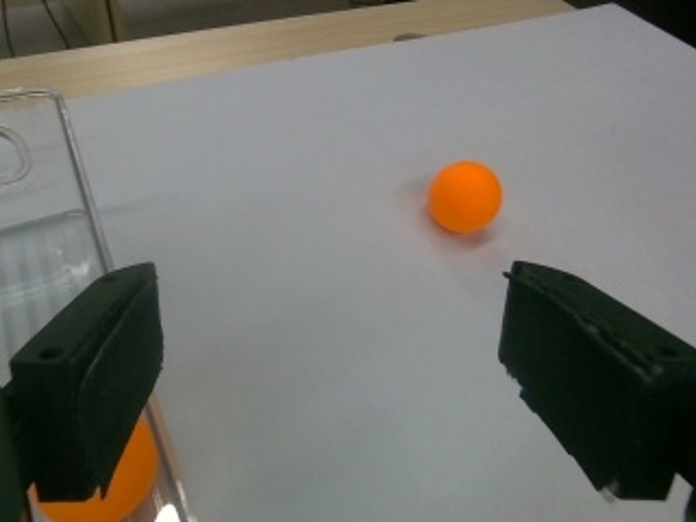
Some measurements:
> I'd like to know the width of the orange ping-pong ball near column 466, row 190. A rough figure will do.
4 cm
